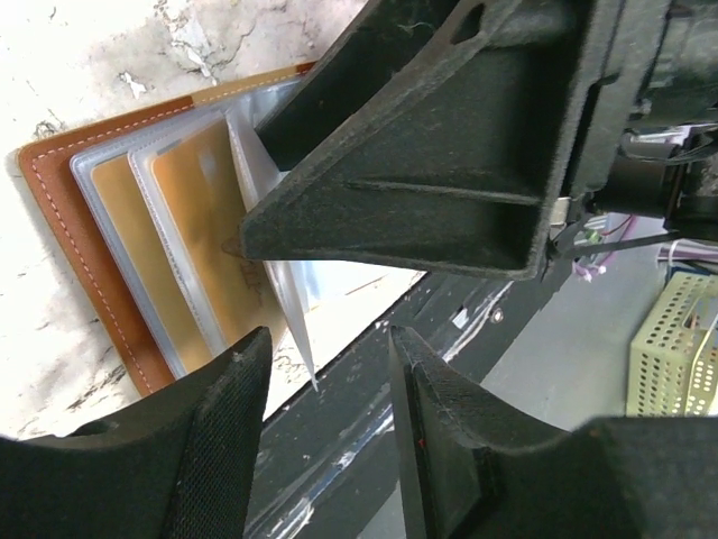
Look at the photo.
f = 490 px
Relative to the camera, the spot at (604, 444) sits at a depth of 3.3 cm.
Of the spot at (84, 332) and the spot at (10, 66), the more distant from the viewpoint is the spot at (84, 332).
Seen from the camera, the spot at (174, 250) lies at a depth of 16.9 cm.
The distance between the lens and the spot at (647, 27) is 11.0 cm.
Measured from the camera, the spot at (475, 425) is 7.3 cm away.
